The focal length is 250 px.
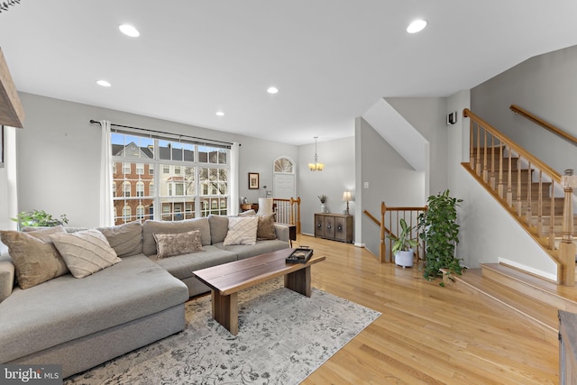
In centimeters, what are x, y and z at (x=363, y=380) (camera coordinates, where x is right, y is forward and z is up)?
(49, 159, -121)

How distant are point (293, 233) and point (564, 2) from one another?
11.9ft

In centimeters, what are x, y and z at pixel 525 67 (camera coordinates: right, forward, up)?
(360, 374, 190)

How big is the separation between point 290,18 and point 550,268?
11.3 ft

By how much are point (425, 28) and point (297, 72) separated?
134 cm

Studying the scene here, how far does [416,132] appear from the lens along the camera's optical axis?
3.96 meters

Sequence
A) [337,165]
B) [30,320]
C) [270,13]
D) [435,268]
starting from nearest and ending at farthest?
[30,320], [270,13], [435,268], [337,165]

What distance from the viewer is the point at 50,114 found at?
364 centimetres

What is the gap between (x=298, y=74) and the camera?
118 inches

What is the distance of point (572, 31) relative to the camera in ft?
7.36

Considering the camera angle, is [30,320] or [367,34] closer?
[30,320]

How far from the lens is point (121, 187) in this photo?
439 centimetres

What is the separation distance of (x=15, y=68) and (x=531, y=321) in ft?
19.1

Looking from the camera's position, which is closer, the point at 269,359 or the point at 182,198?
the point at 269,359

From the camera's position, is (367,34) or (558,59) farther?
(558,59)

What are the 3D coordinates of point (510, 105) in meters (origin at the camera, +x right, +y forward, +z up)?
(3.55, 3.93, 1.40)

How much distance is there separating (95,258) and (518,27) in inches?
173

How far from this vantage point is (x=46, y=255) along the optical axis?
207 cm

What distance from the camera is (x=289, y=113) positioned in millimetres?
4441

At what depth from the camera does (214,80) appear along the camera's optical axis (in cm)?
313

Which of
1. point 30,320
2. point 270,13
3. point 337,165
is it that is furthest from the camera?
point 337,165

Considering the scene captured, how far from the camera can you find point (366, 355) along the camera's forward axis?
1811 millimetres

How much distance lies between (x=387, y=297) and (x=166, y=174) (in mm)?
4435
